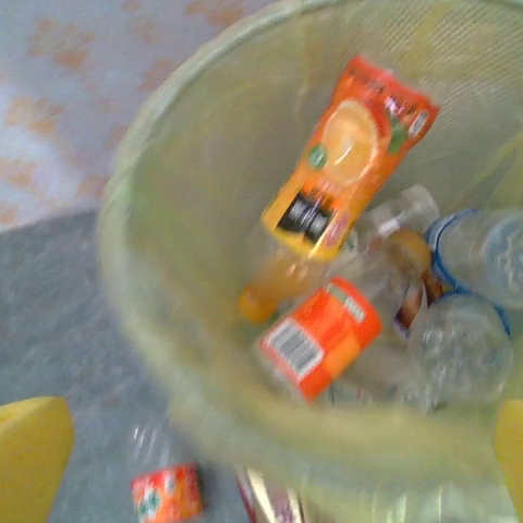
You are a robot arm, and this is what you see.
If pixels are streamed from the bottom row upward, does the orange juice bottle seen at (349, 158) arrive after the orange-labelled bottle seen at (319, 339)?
yes

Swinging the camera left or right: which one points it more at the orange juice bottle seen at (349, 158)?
right

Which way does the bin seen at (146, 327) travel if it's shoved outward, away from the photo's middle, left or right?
left

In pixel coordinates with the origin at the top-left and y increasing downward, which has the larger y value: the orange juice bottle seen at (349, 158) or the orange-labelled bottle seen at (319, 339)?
the orange-labelled bottle

